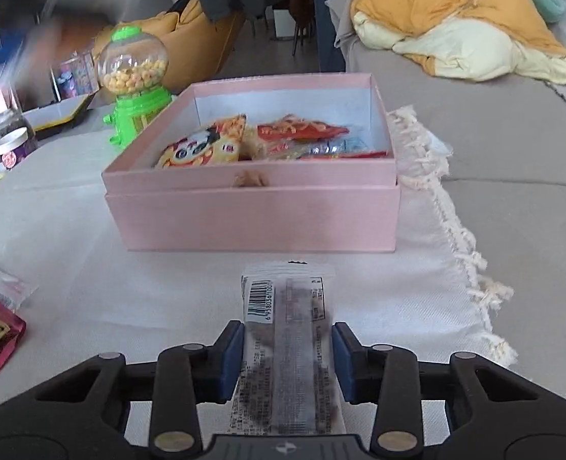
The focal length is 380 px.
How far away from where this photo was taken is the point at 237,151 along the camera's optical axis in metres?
0.293

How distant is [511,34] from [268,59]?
7.987ft

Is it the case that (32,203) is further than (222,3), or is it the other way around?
(222,3)

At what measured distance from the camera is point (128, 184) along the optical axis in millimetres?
240

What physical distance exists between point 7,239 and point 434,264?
38.7 centimetres

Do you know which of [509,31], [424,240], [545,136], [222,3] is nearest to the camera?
[424,240]

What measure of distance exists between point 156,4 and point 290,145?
14.721ft

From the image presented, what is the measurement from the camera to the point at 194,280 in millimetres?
242

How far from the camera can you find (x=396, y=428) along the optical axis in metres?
0.059

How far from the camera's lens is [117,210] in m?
0.252

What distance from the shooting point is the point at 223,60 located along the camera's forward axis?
1.832m

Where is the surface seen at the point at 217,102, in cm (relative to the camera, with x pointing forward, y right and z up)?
(38.8, -7.0, 13.7)

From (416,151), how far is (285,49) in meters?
3.157

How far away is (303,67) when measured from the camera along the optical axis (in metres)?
2.536

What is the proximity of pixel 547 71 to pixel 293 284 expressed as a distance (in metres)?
0.984

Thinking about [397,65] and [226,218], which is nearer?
[226,218]

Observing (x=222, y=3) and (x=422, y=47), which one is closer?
(x=422, y=47)

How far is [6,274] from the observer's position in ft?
0.880

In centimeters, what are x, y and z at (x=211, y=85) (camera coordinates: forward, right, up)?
(38.0, -7.6, 15.5)

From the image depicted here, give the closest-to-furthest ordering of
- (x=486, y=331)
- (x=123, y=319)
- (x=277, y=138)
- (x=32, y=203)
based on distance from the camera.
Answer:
(x=486, y=331) → (x=123, y=319) → (x=277, y=138) → (x=32, y=203)

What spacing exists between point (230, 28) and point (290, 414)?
1806mm

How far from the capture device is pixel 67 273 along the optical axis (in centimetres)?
26.2

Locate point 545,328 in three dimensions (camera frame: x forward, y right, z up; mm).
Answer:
(243, 210, -77)
